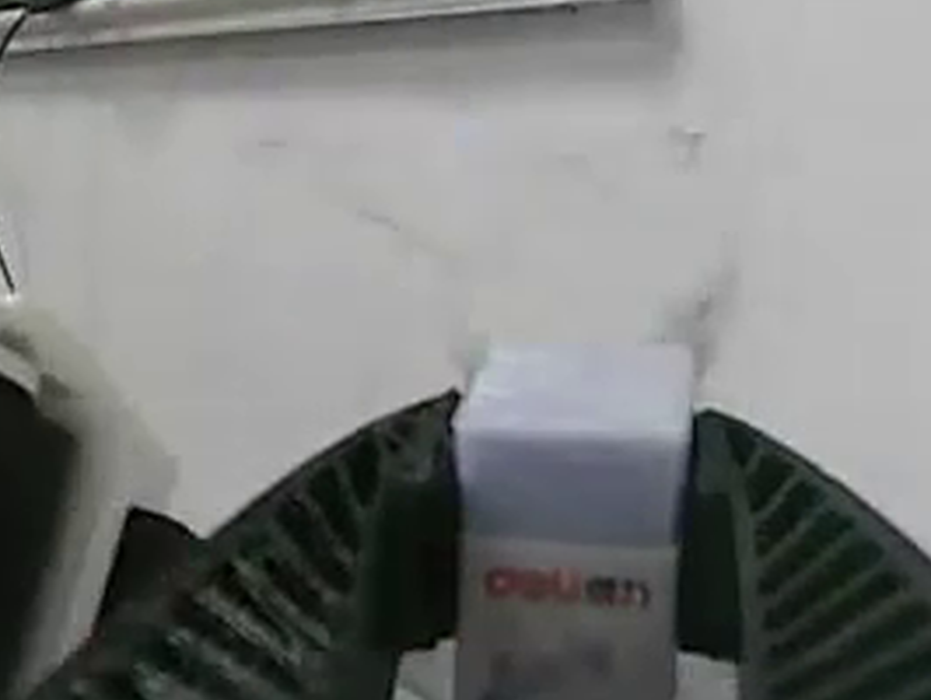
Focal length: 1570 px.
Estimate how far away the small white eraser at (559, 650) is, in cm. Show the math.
True size ≈ 1.7 cm
Edge pixels: (457, 649), (677, 652)
Size in the image = √((677 - 457)² + (652 - 649)²) = 220 px
Depth = focal length · true size / size in the image = 1570 · 1.7 / 220 = 12.1 cm
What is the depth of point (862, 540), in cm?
10.9
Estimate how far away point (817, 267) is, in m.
0.598
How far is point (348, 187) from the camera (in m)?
0.832
